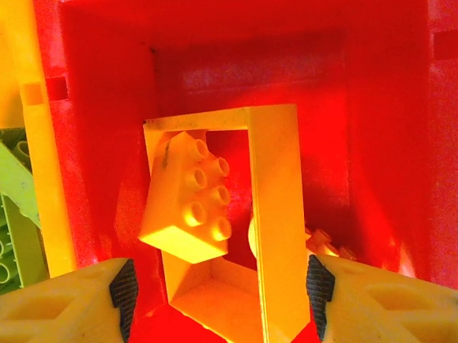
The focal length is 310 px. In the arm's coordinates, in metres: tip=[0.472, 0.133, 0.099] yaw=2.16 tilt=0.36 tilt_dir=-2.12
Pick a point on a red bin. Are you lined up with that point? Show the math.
Red bin: at (389, 83)
Spot straight below the gripper: (231, 236)
Gap right in the image ≈ 0.055 m
Gap up in the image ≈ 0.057 m
Image right, in the arm's axes = (cos(yaw), sin(yaw)) = (cos(2.16), sin(2.16)) = (-0.556, 0.831)
Image up, in the arm's axes = (-sin(yaw), cos(yaw)) = (-0.831, -0.556)
Move = gap right × image right + gap up × image up = 0.055 × (-0.556, 0.831) + 0.057 × (-0.831, -0.556) = (-0.078, 0.014) m
Goal = tip + move = (0.472, 0.133) + (-0.078, 0.014) = (0.394, 0.147) m
Distance to move = √((-0.078)² + 0.014²) = 0.079 m
Lined up (within 0.02 m)? 0.079 ≥ 0.02, so no
